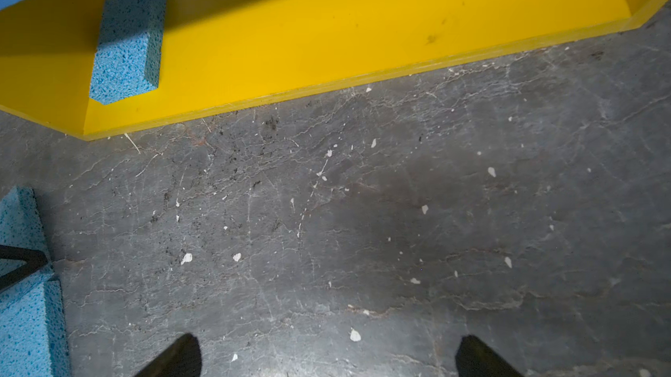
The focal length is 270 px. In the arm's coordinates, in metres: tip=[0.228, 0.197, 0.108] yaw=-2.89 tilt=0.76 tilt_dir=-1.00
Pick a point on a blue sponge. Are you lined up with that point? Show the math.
Blue sponge: at (129, 53)
Where the gripper would land if lowered straight down: (374, 308)
Gap right in the picture ≈ -0.238 m
Gap up in the picture ≈ 0.223 m
Picture right, in the arm's axes = (cos(yaw), sin(yaw)) = (cos(-2.89), sin(-2.89)) = (-0.969, -0.249)
Picture up, in the arm's axes = (-sin(yaw), cos(yaw)) = (0.249, -0.969)
Move = gap right × picture right + gap up × picture up = -0.238 × (-0.969, -0.249) + 0.223 × (0.249, -0.969) = (0.286, -0.157) m
Target = tip + move = (0.228, 0.197) + (0.286, -0.157) = (0.514, 0.040) m
Distance to move = √(0.286² + (-0.157)²) = 0.326 m
Lined up (within 0.02 m)? 0.326 ≥ 0.02, so no
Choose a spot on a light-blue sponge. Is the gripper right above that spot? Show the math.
Light-blue sponge: at (31, 351)
Where the gripper would land if lowered straight down: (374, 308)
Gap right in the picture ≈ -0.324 m
Gap up in the picture ≈ -0.049 m
Picture right, in the arm's axes = (cos(yaw), sin(yaw)) = (cos(-2.89), sin(-2.89)) = (-0.969, -0.249)
Picture up, in the arm's axes = (-sin(yaw), cos(yaw)) = (0.249, -0.969)
Move = gap right × picture right + gap up × picture up = -0.324 × (-0.969, -0.249) + (-0.049) × (0.249, -0.969) = (0.302, 0.128) m
Target = tip + move = (0.228, 0.197) + (0.302, 0.128) = (0.530, 0.325) m
Distance to move = √(0.302² + 0.128²) = 0.328 m
Lined up (within 0.02 m)? 0.328 ≥ 0.02, so no
